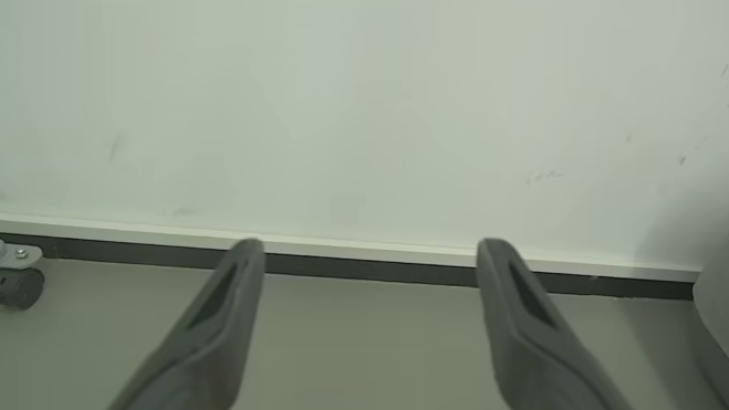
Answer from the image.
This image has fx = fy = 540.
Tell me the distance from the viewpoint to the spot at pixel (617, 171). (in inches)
28.3 inches

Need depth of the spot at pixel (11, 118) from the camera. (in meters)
0.639 meters

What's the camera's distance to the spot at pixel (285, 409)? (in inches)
23.9 inches

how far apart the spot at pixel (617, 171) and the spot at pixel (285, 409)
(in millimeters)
528 millimeters

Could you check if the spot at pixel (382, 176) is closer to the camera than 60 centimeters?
no

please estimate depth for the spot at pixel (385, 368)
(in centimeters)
67.5 centimeters

